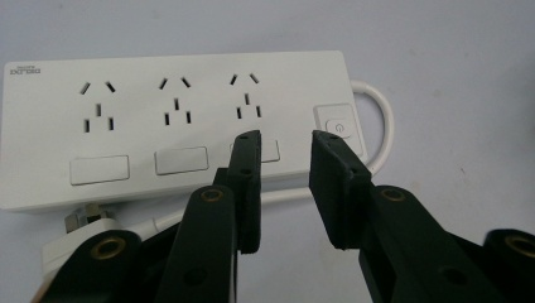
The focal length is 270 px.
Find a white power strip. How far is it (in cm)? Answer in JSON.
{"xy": [121, 126], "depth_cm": 15.7}
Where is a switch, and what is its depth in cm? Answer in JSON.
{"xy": [184, 160], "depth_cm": 15.8}
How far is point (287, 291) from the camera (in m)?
0.17
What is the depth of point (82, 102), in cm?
15.6
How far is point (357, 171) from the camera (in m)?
0.08
